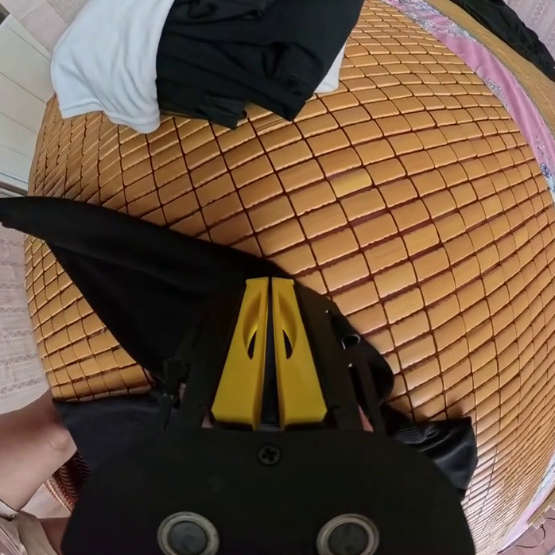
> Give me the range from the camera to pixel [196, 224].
251 millimetres
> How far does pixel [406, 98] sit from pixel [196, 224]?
353 millimetres
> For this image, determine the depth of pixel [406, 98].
232 millimetres
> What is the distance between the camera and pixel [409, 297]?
228 millimetres
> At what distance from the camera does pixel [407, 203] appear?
230 millimetres
